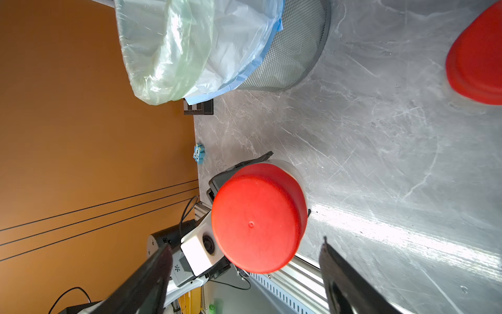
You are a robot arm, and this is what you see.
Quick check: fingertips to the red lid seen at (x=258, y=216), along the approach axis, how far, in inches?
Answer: About 0.9 inches along the axis.
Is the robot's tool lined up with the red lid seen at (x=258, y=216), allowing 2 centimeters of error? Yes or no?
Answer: Yes
